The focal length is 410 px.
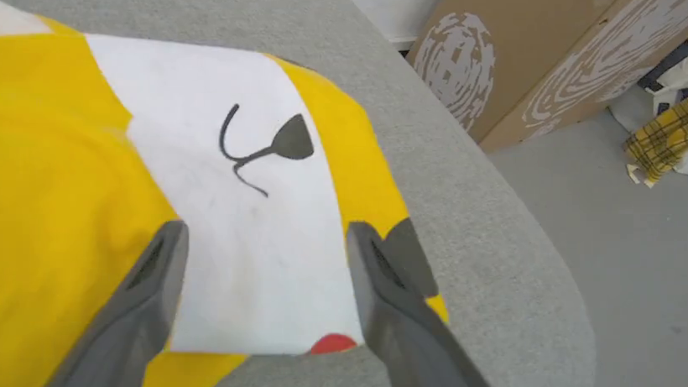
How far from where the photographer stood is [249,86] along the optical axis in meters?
0.17

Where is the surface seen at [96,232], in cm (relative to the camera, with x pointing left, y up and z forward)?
(6.8, -1.1, 10.5)

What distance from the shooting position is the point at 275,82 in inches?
7.09

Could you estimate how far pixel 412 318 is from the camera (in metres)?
0.08

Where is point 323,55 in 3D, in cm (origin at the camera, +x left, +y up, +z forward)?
(1.4, 9.1, 27.1)

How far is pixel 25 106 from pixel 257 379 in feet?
0.40

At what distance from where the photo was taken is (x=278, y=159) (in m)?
0.17

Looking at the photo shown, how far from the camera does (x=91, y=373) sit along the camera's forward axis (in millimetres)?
59

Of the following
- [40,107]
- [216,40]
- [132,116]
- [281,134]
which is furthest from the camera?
[216,40]

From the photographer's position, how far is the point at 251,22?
264mm

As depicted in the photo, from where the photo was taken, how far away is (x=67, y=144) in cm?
11.1

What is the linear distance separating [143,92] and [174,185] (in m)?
0.04

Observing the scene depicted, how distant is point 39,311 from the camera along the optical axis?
9.0cm

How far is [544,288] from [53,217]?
0.23 metres

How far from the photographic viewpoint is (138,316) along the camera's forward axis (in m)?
0.07

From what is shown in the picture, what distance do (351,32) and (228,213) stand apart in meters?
0.20

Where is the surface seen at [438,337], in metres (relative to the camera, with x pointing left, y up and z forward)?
(-0.016, -0.025, 0.076)

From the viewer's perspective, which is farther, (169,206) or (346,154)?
(346,154)

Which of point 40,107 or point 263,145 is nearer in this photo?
point 40,107

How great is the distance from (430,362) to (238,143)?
115mm

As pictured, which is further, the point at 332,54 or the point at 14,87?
the point at 332,54

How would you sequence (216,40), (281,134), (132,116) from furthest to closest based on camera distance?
(216,40) → (281,134) → (132,116)
